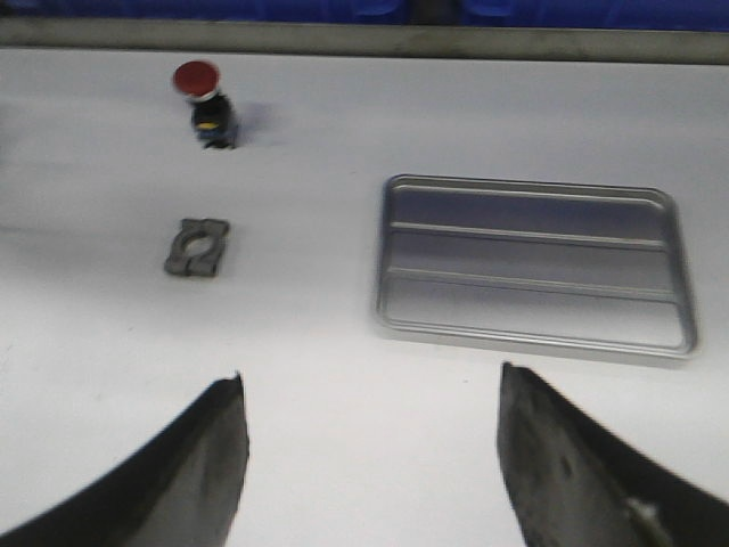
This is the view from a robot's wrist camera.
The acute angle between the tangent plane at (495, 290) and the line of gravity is 83 deg.
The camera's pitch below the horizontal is 62 deg.
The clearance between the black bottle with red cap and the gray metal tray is 14.5 cm.
